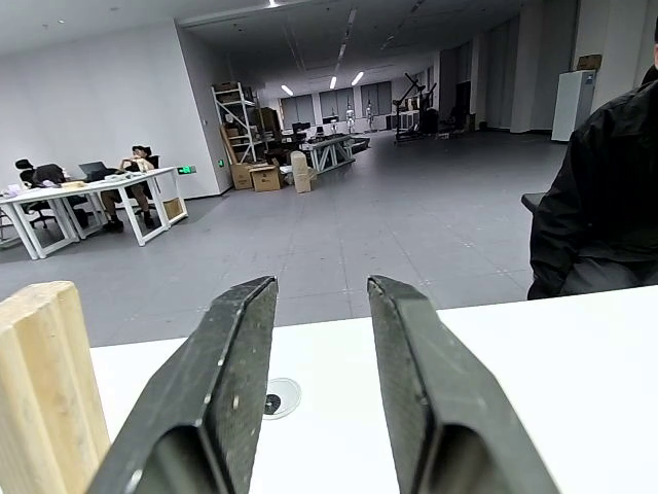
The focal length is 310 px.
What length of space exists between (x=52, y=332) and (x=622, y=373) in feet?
1.541

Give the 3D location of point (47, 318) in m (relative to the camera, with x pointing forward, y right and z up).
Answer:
(0.120, -0.106, -0.020)

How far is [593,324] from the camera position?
39.1 cm

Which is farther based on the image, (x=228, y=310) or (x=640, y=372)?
(x=640, y=372)

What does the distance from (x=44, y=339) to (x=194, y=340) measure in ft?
0.316

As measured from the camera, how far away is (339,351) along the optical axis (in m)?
0.411

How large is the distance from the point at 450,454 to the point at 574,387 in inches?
14.25

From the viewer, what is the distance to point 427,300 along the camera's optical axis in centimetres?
7.4

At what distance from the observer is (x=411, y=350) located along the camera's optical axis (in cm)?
6.2

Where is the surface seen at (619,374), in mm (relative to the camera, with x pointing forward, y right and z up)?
(322, 306, -111)

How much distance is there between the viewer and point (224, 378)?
0.187 feet

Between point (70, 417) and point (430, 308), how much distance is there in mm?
146

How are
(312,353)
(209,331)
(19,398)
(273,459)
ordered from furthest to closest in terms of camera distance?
(312,353)
(273,459)
(19,398)
(209,331)

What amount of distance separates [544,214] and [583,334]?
76.8cm

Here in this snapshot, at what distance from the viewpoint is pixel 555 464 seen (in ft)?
0.837

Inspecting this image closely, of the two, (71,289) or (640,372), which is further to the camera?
(640,372)

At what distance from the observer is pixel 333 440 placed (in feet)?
0.990

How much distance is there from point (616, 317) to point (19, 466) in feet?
1.843

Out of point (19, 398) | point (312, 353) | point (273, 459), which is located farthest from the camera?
point (312, 353)

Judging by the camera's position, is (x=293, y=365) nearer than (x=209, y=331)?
No

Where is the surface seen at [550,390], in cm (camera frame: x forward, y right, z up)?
(31.8, 23.0, -12.5)

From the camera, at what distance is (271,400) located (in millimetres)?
354

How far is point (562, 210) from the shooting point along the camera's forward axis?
955 millimetres
